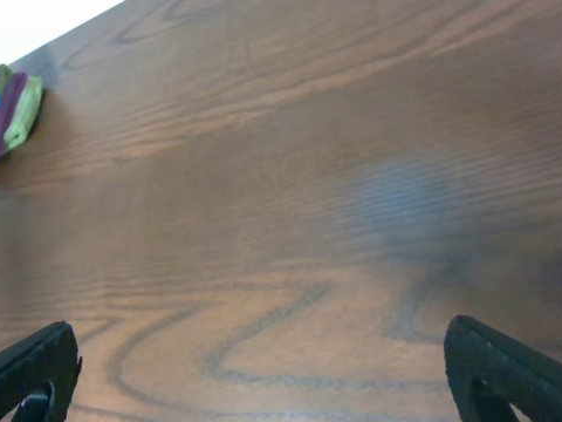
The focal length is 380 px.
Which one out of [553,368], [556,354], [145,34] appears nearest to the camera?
[553,368]

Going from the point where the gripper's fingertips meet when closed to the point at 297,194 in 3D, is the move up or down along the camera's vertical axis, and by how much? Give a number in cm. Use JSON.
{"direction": "up", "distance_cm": 4.9}

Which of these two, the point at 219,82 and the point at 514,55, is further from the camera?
the point at 219,82

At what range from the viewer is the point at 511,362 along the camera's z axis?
0.244 ft

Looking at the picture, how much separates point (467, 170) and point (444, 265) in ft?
0.232

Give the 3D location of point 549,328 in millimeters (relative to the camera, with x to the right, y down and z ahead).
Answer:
(148, 65, 219)

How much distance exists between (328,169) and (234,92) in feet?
0.501

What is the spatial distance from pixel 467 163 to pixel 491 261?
7.2 centimetres

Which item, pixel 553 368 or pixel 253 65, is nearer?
pixel 553 368

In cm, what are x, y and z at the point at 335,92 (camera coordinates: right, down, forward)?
(4.9, -10.8, 34.8)

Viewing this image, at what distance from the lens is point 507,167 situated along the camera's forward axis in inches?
10.40

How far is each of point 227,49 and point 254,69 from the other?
0.196ft

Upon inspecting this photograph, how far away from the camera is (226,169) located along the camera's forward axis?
1.176ft

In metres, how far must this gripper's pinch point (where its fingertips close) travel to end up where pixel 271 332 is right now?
0.188

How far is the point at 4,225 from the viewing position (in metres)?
0.463

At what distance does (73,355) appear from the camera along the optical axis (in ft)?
0.300

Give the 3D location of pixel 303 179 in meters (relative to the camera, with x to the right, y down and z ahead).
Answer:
(0.019, -0.026, 0.320)

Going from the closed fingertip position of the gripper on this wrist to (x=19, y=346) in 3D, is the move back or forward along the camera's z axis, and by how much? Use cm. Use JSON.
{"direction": "back", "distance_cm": 2.0}

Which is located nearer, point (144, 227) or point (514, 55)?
point (514, 55)

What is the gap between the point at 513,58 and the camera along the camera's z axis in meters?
0.297

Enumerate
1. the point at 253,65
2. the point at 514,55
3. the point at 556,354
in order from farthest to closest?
1. the point at 253,65
2. the point at 514,55
3. the point at 556,354

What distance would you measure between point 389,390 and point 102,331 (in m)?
0.248

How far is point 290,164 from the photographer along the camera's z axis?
1.090 ft

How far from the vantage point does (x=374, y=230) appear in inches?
11.01

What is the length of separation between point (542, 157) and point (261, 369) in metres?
0.235

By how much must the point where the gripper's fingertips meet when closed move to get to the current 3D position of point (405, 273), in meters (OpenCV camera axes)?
(0.090, 0.007, 0.164)

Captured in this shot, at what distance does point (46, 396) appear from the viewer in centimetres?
8.0
